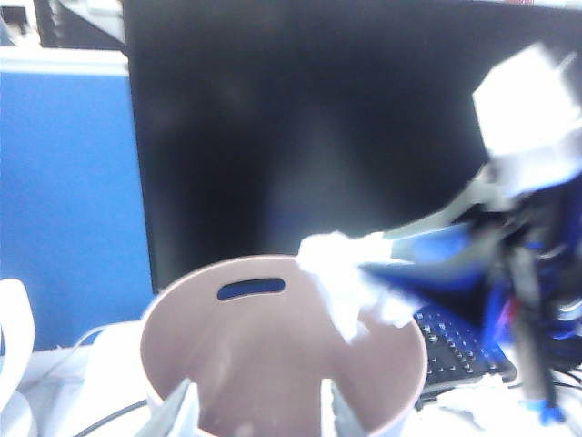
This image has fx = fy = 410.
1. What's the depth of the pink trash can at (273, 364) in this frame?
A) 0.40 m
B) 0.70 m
A
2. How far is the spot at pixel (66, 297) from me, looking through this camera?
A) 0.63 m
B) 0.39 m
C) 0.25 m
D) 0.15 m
A
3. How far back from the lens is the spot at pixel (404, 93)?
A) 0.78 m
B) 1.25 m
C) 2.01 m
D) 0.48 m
D
